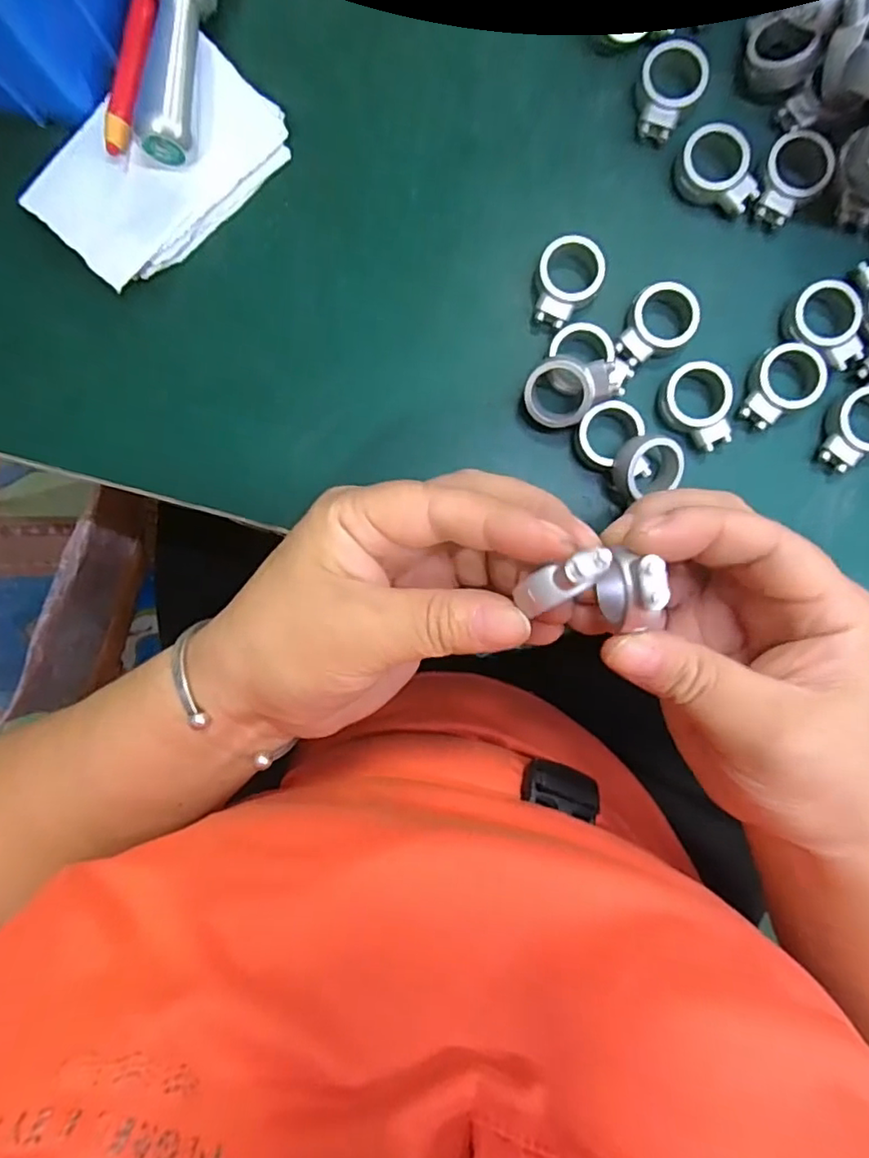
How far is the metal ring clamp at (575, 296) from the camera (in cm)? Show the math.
Endpoints: (560, 236), (560, 327)
True size ≈ 3.6 cm
Size in pixels = 327 - 236 = 91 px
Focal length ≈ 590 px
Distance from the camera = focal length × true size / size in pixels = 590 × 3.6 / 91 = 23.3 cm
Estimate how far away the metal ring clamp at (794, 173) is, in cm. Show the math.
Endpoints: (809, 130), (776, 229)
True size ≈ 4.1 cm
Size in pixels = √((809 - 776)² + (229 - 130)²) = 104 px
Distance from the camera = focal length × true size / size in pixels = 590 × 4.1 / 104 = 23.3 cm
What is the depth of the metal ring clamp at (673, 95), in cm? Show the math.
Endpoints: (684, 38), (653, 143)
True size ≈ 4.3 cm
Size in pixels = √((684 - 653)² + (143 - 38)²) = 109 px
Distance from the camera = focal length × true size / size in pixels = 590 × 4.3 / 109 = 23.3 cm
